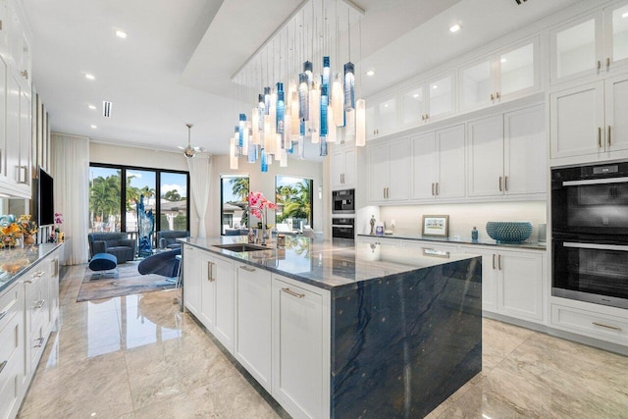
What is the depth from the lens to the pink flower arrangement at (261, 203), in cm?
306.1
